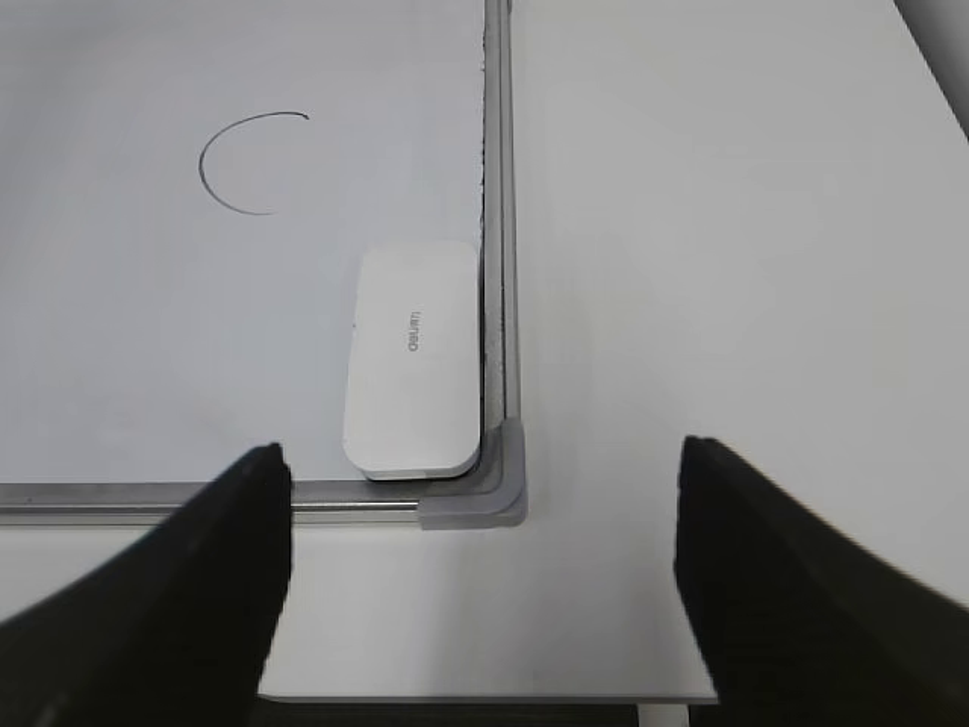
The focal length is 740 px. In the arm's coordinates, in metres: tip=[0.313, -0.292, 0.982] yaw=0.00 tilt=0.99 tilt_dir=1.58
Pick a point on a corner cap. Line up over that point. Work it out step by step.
Corner cap: pixel (488, 488)
Where the gripper would land: (484, 680)
Error right in the image ≈ 0.003 m
Error up in the image ≈ 0.077 m
Image right, in the arm's axes = (cos(yaw), sin(yaw)) = (cos(0.00), sin(0.00)) = (1.000, 0.000)
Image up, in the arm's axes = (-sin(yaw), cos(yaw)) = (0.000, 1.000)
Move = error right · image right + error up · image up = 0.003 · (1.000, 0.000) + 0.077 · (0.000, 1.000) = (0.003, 0.077) m
Target = tip + move = (0.313, -0.292) + (0.003, 0.077) = (0.316, -0.215) m
Distance to move = √(0.003² + 0.077²) = 0.077 m
Lined up before moving (within 0.02 m)? 0.077 ≥ 0.02, so no
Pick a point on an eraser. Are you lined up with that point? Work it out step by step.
Eraser: pixel (411, 361)
Where the gripper would land: (484, 680)
Error right in the image ≈ -0.033 m
Error up in the image ≈ 0.136 m
Image right, in the arm's axes = (cos(yaw), sin(yaw)) = (cos(0.00), sin(0.00)) = (1.000, 0.000)
Image up, in the arm's axes = (-sin(yaw), cos(yaw)) = (0.000, 1.000)
Move = error right · image right + error up · image up = -0.033 · (1.000, 0.000) + 0.136 · (0.000, 1.000) = (-0.033, 0.136) m
Target = tip + move = (0.313, -0.292) + (-0.033, 0.136) = (0.280, -0.156) m
Distance to move = √((-0.033)² + 0.136²) = 0.140 m
Lined up (within 0.02 m)? 0.140 ≥ 0.02, so no
